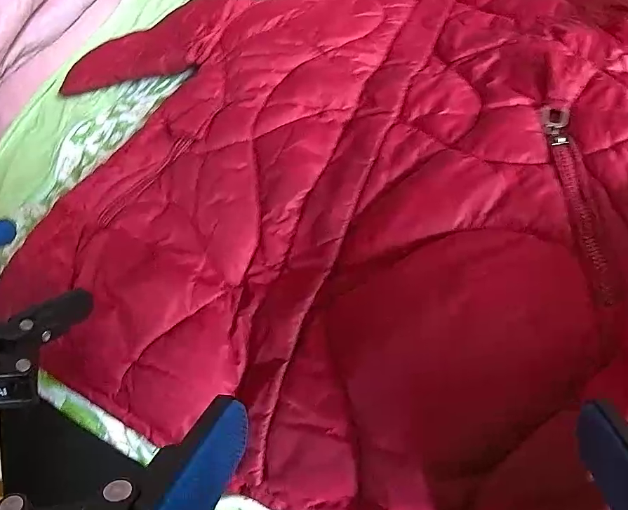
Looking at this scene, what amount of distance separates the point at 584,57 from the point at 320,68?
197 millimetres

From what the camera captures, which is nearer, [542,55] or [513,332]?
[513,332]

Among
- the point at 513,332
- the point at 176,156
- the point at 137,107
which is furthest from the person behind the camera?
the point at 137,107

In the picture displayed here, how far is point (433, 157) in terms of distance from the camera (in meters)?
0.23

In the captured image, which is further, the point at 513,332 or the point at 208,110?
the point at 208,110

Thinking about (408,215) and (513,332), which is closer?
(513,332)

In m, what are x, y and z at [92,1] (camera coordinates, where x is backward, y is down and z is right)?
(-0.688, -0.508, -0.484)

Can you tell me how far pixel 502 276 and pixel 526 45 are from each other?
19.4 centimetres

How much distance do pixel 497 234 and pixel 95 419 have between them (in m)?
0.30

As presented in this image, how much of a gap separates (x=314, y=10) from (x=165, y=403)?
0.34m

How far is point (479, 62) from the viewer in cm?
26.7

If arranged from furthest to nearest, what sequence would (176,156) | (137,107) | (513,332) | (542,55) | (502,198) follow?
(137,107), (176,156), (542,55), (502,198), (513,332)

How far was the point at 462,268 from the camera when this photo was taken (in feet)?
0.60

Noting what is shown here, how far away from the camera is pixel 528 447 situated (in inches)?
5.03

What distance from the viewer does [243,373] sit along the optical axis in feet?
0.77

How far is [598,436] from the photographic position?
0.268ft

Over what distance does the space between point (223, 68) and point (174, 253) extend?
7.02 inches

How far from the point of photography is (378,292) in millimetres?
199

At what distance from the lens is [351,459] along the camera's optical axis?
0.17 metres

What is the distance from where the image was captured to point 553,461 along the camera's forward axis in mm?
119

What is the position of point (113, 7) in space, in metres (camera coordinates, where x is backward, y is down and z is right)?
(-0.658, -0.460, -0.406)

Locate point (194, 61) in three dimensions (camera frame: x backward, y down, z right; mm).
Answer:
(-404, -197, -131)

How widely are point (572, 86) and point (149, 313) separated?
304 millimetres
